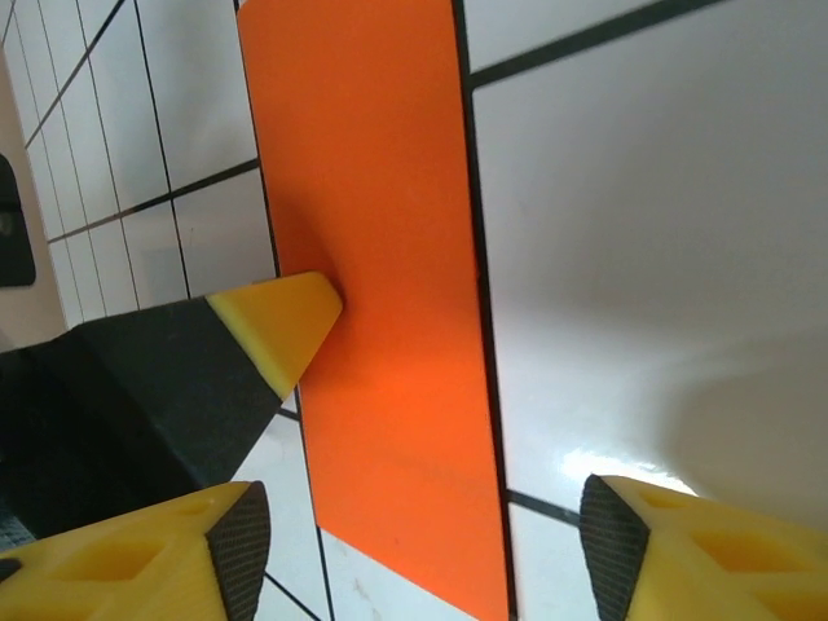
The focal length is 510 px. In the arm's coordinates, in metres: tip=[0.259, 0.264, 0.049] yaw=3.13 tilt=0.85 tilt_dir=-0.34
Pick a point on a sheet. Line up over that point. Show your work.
Sheet: pixel (390, 259)
Going straight down, the gripper lands at: (545, 438)
Gap right in the picture ≈ -0.051 m
Gap up in the picture ≈ 0.038 m
Picture right, in the arm's axes = (cos(yaw), sin(yaw)) = (cos(3.13), sin(3.13)) = (-1.000, 0.012)
Picture up, in the arm's axes = (-sin(yaw), cos(yaw)) = (-0.012, -1.000)
Move = gap right * picture right + gap up * picture up = -0.051 * (-1.000, 0.012) + 0.038 * (-0.012, -1.000) = (0.051, -0.039) m
Goal = tip + move = (0.259, 0.264) + (0.051, -0.039) = (0.310, 0.225) m
Distance to move = sqrt(0.051^2 + (-0.039)^2) = 0.064 m
Lined up before the move (within 0.02 m)? 0.064 >= 0.02, so no
